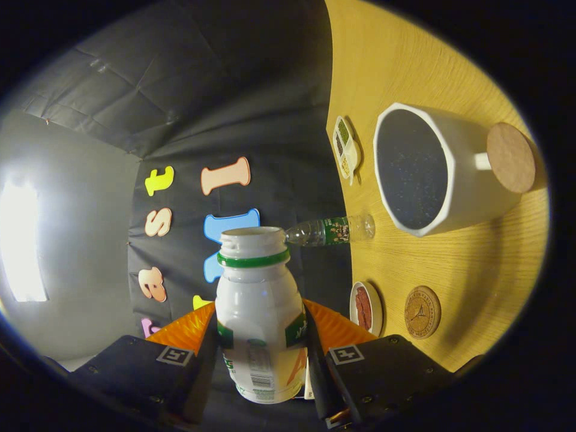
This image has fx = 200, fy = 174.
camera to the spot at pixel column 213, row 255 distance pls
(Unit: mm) Around 833 mm
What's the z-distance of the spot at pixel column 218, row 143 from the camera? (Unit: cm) Around 91.9 cm
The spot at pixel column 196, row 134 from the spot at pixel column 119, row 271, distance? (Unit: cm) Around 115.4 cm
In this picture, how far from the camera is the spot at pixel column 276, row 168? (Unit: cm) Around 88.8 cm
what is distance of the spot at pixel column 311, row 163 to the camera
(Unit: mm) Around 865 mm
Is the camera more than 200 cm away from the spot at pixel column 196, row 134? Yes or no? No
